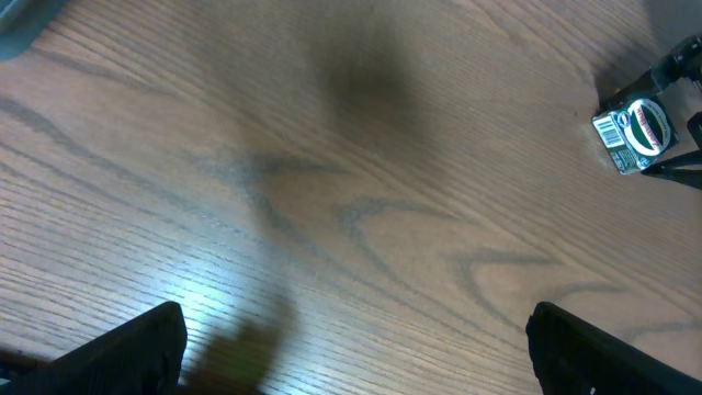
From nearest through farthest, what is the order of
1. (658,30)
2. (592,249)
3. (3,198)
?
1. (3,198)
2. (592,249)
3. (658,30)

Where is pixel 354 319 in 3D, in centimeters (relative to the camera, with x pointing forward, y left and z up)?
(28.4, -0.1, -9.7)

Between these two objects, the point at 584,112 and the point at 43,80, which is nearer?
the point at 43,80

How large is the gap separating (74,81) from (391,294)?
281mm

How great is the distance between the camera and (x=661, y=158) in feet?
1.203

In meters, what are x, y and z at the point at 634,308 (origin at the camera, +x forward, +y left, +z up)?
(0.348, -0.278, -0.109)

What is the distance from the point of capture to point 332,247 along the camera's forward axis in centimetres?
28.3

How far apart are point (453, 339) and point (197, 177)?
0.245 m

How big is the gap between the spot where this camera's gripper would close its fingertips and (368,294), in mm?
197

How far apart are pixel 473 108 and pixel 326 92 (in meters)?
0.134

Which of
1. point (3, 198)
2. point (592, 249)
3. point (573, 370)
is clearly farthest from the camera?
point (592, 249)

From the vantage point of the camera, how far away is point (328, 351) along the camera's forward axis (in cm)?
27.7

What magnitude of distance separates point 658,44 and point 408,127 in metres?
0.307

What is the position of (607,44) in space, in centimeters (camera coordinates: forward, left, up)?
(36.1, -26.0, 15.7)

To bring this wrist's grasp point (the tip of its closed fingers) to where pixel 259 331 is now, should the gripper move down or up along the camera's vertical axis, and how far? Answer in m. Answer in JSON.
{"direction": "down", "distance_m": 0.067}

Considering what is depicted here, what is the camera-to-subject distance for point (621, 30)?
0.367m

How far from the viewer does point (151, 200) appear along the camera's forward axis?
0.834 feet

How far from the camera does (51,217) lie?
0.239 m

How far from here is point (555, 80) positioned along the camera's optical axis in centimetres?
34.3

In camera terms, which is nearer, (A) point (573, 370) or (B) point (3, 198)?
(A) point (573, 370)

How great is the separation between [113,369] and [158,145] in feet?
0.722

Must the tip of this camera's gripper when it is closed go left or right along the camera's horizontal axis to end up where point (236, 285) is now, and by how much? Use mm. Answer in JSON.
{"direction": "left", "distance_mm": 86}

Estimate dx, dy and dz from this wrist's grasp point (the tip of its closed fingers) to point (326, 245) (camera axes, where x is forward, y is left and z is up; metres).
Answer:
(0.186, 0.020, -0.003)

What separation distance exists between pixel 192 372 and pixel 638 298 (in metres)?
0.412

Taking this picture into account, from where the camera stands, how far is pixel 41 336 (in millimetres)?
234

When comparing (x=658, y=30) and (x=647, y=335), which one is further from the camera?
(x=658, y=30)

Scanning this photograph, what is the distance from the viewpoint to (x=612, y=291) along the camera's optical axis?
1.127 ft
